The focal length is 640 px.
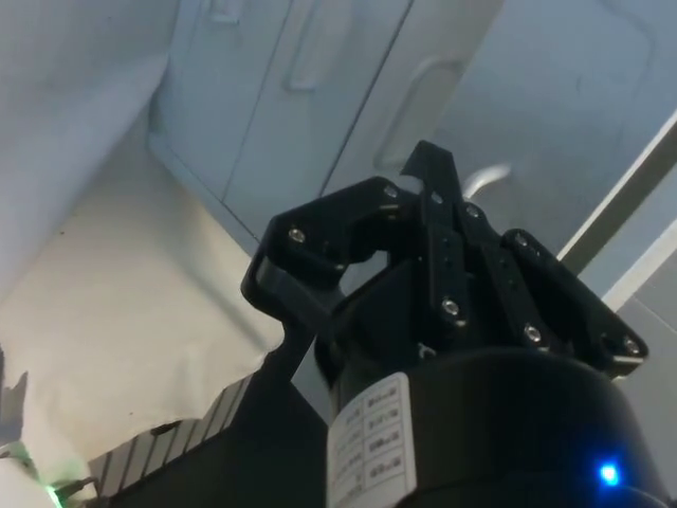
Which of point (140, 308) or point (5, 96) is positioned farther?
point (140, 308)

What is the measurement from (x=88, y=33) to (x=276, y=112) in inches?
5.26

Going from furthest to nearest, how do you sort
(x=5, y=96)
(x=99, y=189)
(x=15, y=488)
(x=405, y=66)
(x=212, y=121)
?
(x=15, y=488) → (x=99, y=189) → (x=212, y=121) → (x=5, y=96) → (x=405, y=66)

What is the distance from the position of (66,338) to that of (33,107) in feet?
0.91

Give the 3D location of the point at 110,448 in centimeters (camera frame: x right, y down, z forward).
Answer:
(-31.3, 24.9, 88.3)

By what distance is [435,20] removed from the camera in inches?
13.02

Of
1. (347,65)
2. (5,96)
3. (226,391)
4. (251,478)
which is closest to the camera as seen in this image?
(347,65)

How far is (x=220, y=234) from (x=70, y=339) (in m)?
0.18

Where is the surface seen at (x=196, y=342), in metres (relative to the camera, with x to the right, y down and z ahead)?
(-0.188, 0.100, 0.836)

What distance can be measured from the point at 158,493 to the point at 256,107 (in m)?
0.85

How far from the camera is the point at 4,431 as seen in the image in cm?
67.4

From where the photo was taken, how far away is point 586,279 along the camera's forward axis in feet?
1.00

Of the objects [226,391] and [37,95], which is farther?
[226,391]

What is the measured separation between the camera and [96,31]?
1.404ft

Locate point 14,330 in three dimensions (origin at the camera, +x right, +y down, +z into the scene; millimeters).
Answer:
(-286, 57, 569)

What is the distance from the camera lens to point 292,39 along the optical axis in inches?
15.52

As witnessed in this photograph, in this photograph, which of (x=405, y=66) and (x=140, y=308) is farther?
(x=140, y=308)

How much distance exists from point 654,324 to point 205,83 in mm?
1058

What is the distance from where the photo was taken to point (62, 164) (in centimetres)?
47.1

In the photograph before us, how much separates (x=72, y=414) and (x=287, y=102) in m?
0.51

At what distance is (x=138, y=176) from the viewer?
54.5cm

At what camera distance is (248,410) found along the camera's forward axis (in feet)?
3.80

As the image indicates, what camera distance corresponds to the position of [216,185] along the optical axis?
485 millimetres
